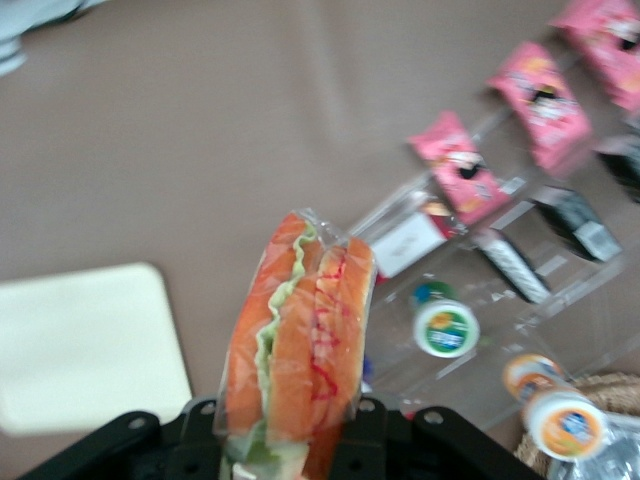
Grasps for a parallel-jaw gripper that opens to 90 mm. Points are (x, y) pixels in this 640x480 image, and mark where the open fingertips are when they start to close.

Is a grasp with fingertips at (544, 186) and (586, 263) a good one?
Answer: Yes

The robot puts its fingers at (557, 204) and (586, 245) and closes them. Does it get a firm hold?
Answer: No

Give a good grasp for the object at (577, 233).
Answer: [[546, 239], [593, 206]]

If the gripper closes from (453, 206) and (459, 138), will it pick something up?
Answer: No

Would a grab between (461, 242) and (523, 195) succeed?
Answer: No

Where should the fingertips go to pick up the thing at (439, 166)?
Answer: [[430, 186], [480, 151]]

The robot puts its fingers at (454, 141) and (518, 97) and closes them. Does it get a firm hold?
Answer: No

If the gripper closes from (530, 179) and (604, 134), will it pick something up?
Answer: No

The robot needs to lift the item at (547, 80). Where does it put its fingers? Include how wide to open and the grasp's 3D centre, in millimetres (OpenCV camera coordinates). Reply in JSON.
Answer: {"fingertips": [[500, 133], [570, 80]], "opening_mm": 90, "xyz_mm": [240, -152, 436]}

